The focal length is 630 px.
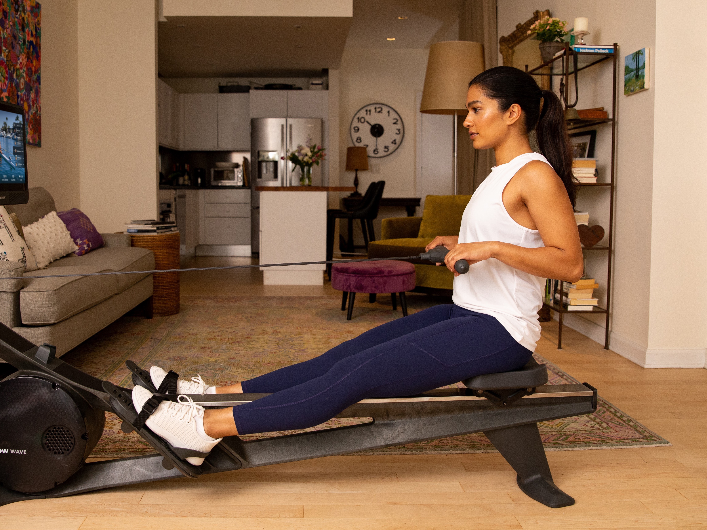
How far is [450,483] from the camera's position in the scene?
1.81 m

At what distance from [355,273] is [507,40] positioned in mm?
2415

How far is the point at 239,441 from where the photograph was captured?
1.60 meters

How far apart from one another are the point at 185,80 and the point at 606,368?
7299 millimetres

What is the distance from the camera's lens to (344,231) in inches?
345

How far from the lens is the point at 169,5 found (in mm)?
5541

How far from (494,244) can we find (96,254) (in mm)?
2854

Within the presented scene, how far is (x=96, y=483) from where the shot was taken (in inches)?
63.1

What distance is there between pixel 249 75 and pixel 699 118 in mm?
6559

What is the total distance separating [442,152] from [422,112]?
3.84m

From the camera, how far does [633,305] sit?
328 cm

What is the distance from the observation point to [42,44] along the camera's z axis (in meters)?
4.52

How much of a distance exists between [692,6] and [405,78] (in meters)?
6.01

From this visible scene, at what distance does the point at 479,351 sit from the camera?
153 cm

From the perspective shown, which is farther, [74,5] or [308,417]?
[74,5]

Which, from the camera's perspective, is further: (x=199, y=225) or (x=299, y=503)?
(x=199, y=225)

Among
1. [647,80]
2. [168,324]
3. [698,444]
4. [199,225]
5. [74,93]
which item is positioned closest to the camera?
[698,444]

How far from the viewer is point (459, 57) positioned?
446 centimetres

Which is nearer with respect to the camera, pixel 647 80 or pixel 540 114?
pixel 540 114

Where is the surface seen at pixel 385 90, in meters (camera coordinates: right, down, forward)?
(0.44, -2.42, 8.76)

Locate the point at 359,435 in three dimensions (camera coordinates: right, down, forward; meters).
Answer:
(0.02, 0.45, 1.65)

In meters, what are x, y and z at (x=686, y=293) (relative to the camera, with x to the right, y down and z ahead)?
(1.58, 0.14, 3.11)

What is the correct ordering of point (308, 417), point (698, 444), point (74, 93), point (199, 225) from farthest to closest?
point (199, 225), point (74, 93), point (698, 444), point (308, 417)
